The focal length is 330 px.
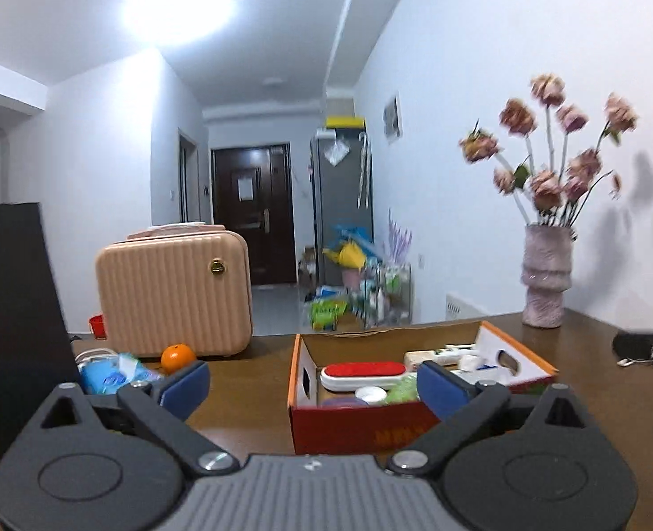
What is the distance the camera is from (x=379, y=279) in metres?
2.157

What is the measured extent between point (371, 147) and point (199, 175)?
2329mm

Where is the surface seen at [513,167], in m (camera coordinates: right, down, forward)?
(0.670, -0.358, 1.024)

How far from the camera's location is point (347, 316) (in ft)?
8.324

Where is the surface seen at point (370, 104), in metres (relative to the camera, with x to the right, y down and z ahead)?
(0.418, -1.499, 2.834)

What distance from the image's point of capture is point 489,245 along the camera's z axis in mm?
1255

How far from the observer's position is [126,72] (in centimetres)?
224.0

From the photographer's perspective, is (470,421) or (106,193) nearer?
(470,421)

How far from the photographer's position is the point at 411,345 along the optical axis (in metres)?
0.522

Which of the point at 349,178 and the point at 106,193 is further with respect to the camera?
the point at 349,178

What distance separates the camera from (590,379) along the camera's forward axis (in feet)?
1.293

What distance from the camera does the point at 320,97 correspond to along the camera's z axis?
411.8 centimetres

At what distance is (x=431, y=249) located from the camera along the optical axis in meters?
1.859

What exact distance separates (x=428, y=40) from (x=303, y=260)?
349.7cm

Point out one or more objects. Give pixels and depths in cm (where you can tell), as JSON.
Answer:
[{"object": "open cardboard box", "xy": [361, 426], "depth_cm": 30.7}, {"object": "pink case", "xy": [174, 292], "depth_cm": 54.8}, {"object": "red-and-white brush", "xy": [363, 372], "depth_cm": 46.0}, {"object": "black bag", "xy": [5, 319]}, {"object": "brown table", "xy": [245, 385], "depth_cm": 48.8}, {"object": "blue tissue pack", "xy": [107, 379], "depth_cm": 36.6}]

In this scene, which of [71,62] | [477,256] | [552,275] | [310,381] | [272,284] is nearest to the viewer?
[310,381]

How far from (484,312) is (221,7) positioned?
2686 millimetres

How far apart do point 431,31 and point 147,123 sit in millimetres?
2290
